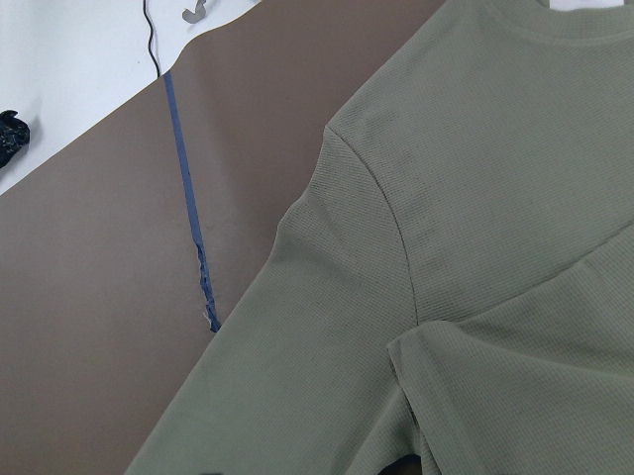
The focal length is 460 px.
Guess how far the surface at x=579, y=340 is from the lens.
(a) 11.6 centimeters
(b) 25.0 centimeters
b
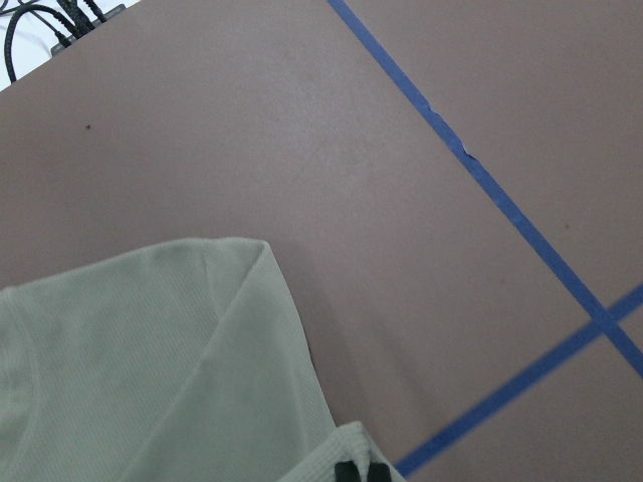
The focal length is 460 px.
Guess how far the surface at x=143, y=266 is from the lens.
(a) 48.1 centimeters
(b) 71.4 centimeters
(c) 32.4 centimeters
c
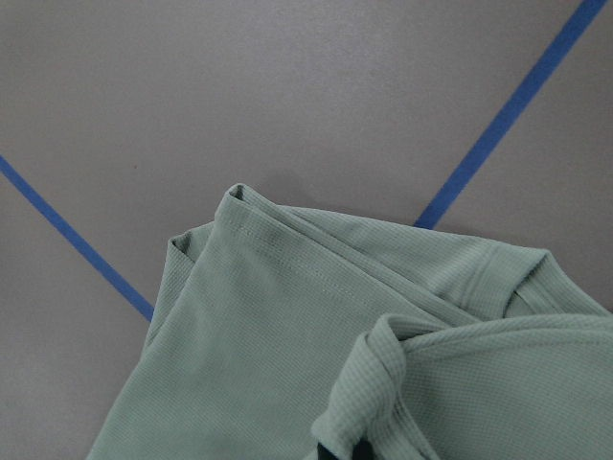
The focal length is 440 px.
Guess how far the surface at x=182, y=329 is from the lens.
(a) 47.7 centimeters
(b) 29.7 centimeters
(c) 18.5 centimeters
b
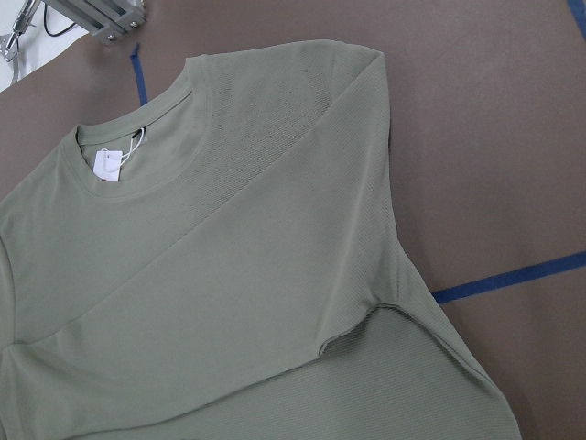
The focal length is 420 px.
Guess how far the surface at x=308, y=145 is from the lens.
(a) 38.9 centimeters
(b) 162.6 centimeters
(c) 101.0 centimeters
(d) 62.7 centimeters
a
